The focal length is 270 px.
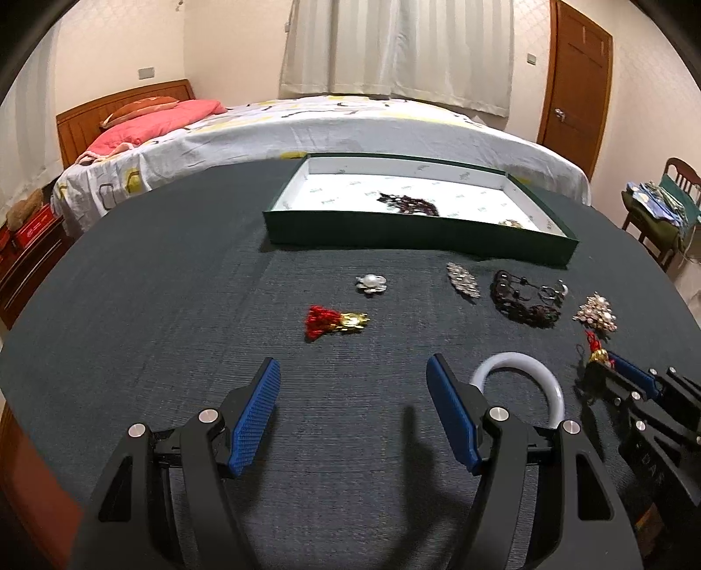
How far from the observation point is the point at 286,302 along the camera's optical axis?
191 millimetres

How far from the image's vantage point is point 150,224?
29.9 cm

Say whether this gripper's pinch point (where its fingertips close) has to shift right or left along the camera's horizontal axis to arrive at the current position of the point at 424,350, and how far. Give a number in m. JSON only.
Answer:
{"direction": "right", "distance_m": 0.044}

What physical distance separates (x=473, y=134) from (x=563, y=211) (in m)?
0.28

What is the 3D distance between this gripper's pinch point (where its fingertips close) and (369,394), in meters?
0.03

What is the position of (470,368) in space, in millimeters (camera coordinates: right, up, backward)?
(72, -47, -152)

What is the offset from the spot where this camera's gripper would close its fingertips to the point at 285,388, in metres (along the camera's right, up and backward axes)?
(-0.038, -0.019, -0.012)

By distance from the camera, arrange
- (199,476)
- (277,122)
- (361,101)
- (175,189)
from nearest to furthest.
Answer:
(199,476), (175,189), (277,122), (361,101)

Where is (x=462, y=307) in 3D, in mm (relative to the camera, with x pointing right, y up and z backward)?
(81, -10, -190)

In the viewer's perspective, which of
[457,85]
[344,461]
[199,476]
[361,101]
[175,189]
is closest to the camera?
[199,476]

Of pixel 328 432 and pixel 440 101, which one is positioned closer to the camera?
pixel 328 432

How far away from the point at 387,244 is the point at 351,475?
185 mm

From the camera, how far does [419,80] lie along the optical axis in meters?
1.39

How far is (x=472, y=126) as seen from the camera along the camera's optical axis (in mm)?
550

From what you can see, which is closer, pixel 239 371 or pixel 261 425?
pixel 261 425

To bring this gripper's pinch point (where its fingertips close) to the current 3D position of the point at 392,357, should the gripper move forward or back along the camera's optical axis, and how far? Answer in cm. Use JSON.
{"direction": "forward", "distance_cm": 2.8}

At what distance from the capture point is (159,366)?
0.14 meters

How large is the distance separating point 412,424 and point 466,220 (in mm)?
172

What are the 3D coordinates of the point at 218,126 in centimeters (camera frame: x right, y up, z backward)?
(-40.8, 50.3, -61.6)

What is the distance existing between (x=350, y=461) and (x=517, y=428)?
0.08 m

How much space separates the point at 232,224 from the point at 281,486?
27.1 centimetres

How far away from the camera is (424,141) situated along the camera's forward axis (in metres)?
0.54

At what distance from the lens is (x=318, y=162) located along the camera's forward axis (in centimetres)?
37.8

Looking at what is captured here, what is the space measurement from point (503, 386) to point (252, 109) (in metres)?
1.47

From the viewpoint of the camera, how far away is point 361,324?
0.17 metres

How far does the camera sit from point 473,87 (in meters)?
1.35

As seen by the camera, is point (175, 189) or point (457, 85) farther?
point (457, 85)
